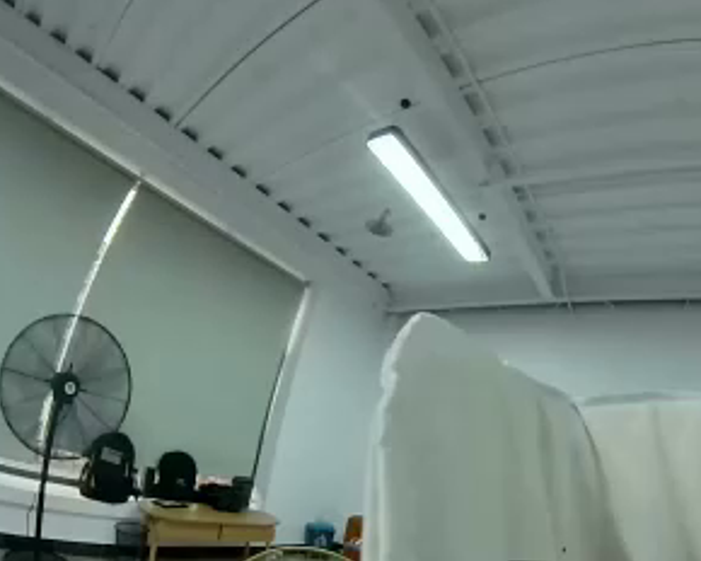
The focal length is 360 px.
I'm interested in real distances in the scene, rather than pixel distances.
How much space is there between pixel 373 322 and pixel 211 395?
5.915 feet

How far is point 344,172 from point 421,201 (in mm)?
780

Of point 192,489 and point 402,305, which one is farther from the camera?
point 402,305

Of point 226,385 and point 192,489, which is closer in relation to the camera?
point 192,489

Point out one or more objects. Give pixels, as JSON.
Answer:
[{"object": "floor fan", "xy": [66, 397]}, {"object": "cushion", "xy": [443, 552]}]

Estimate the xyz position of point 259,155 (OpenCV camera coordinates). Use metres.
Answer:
(-0.661, -0.894, 2.800)

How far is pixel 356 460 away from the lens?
11.476ft

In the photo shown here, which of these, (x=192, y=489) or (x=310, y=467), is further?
(x=310, y=467)

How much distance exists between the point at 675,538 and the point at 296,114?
2574 mm

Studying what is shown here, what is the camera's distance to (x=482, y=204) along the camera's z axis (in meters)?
2.46

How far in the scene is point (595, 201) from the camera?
2.02 metres

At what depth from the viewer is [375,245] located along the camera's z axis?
3423 mm

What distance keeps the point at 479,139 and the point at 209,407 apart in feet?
8.87

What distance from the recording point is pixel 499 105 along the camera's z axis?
1.80 meters

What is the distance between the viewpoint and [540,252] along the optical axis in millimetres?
2553

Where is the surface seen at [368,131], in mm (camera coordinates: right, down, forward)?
(79, -899, 2295)

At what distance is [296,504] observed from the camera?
2.97m

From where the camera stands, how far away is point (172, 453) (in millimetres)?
2581
